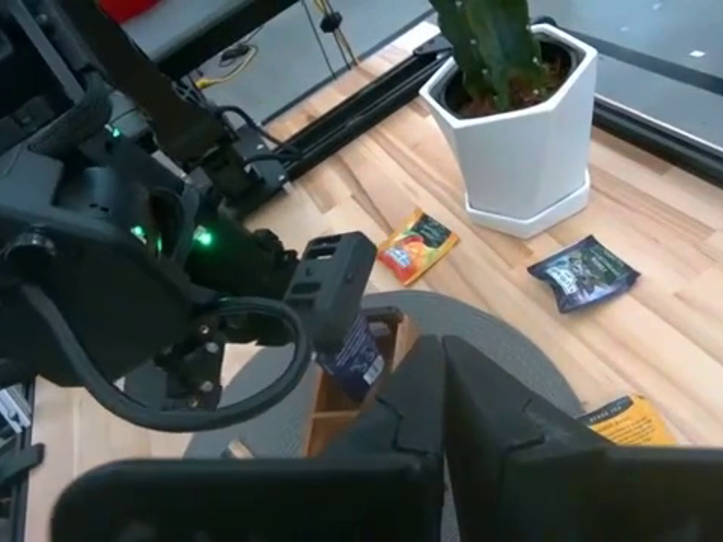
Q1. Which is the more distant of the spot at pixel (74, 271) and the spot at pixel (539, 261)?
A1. spot at pixel (539, 261)

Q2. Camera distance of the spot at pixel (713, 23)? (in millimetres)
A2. 1749

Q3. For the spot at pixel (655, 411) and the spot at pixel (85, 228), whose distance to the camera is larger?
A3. spot at pixel (655, 411)

